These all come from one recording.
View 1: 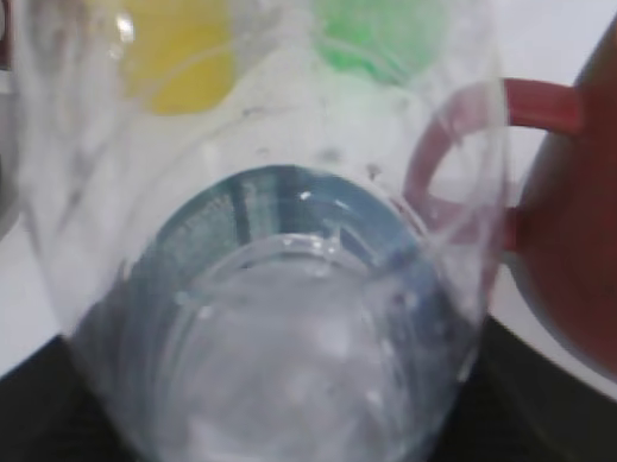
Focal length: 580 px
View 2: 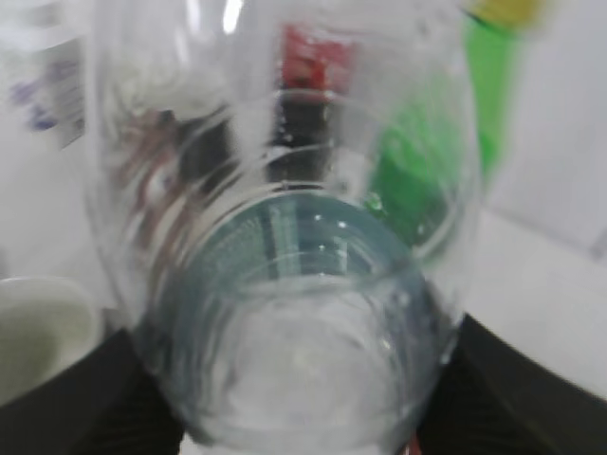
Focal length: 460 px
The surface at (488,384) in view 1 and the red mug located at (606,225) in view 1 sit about 6 cm from each other.
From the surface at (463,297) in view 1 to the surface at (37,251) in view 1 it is 13 cm.
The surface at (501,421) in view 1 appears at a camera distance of 7 cm.
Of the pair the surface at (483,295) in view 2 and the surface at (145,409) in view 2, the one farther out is the surface at (483,295) in view 2.
